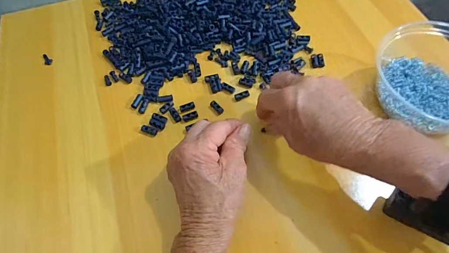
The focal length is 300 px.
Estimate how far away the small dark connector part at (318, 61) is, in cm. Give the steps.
Edges: (317, 54), (317, 68)
Real size ≈ 1.9 cm
Size in the image = 68 - 54 = 14 px
Depth = focal length × real size / size in the image = 300 × 1.9 / 14 = 40.7 cm
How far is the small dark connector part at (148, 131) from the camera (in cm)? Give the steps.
Edges: (141, 126), (157, 133)
Real size ≈ 2.0 cm
Size in the image = √((157 - 141)² + (133 - 126)²) = 17 px
Depth = focal length × real size / size in the image = 300 × 2.0 / 17 = 35.3 cm
